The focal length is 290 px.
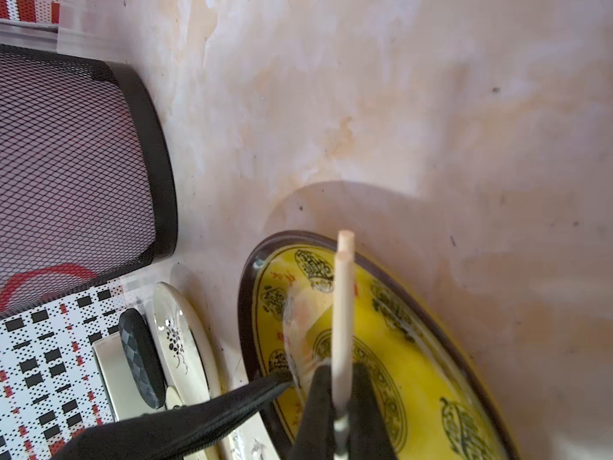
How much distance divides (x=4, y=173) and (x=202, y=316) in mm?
168

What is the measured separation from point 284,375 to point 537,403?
0.12 meters

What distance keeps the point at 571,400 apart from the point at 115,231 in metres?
0.29

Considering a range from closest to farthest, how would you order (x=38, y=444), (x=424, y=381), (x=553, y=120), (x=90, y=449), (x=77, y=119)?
(x=553, y=120) → (x=424, y=381) → (x=90, y=449) → (x=77, y=119) → (x=38, y=444)

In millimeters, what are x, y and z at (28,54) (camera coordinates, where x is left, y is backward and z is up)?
(199, -232, 118)

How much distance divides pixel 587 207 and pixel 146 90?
0.30 meters

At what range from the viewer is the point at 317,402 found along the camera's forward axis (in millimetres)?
80

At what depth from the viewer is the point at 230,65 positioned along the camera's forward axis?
159mm

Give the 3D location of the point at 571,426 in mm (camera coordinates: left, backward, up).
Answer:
(-71, -71, -49)

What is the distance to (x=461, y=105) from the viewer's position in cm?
7.5

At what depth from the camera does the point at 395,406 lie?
0.371ft

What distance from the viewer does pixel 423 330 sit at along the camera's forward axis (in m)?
0.08

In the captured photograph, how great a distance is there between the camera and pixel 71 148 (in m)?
0.22

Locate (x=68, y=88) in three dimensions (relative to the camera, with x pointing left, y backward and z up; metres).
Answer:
(0.170, -0.228, 0.095)

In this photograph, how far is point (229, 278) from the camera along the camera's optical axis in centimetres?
22.5

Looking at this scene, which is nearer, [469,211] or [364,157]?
[469,211]

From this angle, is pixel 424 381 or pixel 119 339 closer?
pixel 424 381

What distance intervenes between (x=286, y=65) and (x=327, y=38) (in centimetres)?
2.5

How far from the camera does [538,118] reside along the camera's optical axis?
0.205 feet

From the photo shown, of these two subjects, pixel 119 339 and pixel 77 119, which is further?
pixel 119 339

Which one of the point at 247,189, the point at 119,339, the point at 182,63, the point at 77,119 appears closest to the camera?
the point at 247,189

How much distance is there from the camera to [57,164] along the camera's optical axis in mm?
219
